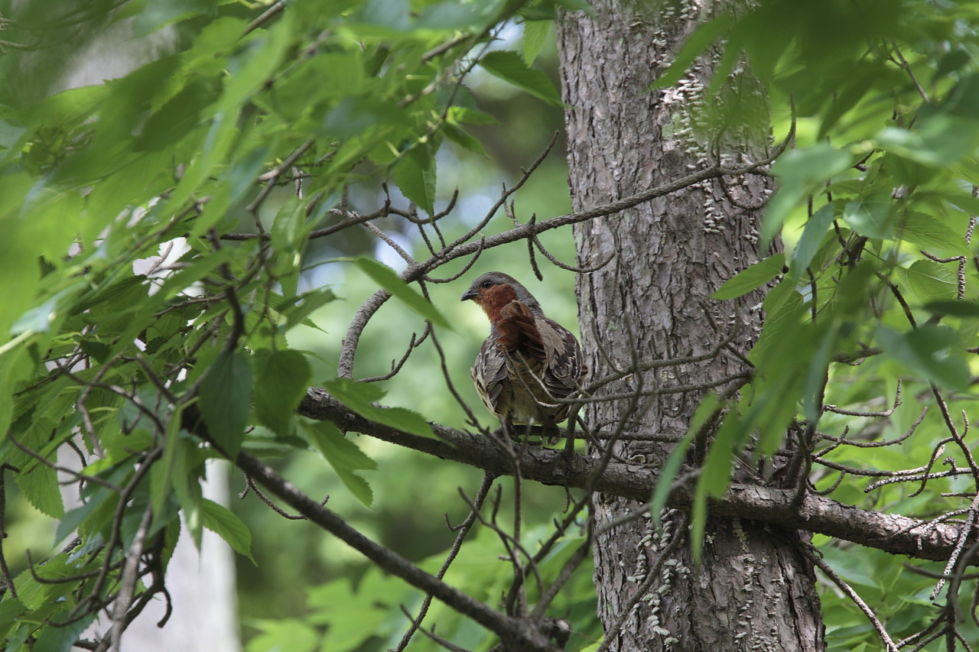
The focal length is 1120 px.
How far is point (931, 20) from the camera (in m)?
0.626
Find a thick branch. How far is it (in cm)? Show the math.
Pixel: (646, 481)
Opposite edges: (304, 412), (954, 544)
Apparent span = √((954 − 304)² + (544 − 412)²) = 663 px
Real span ≈ 57.6 cm
Distance = focal length × real span / apparent span = 1120 × 57.6 / 663 = 97.3 cm
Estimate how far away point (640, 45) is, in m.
1.145
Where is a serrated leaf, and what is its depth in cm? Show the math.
Pixel: (374, 412)
Opposite edges: (326, 382), (434, 436)
Apparent span = √((434 − 326)² + (436 − 382)²) = 121 px
Real span ≈ 7.9 cm
Distance = focal length × real span / apparent span = 1120 × 7.9 / 121 = 73.1 cm
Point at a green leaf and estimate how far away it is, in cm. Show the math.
Pixel: (679, 457)
Opposite edges: (653, 523), (712, 394)
Apparent span = √((712 − 653)² + (523 − 394)²) = 142 px
Real span ≈ 8.1 cm
Distance = focal length × real span / apparent span = 1120 × 8.1 / 142 = 63.9 cm
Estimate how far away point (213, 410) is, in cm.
66.8
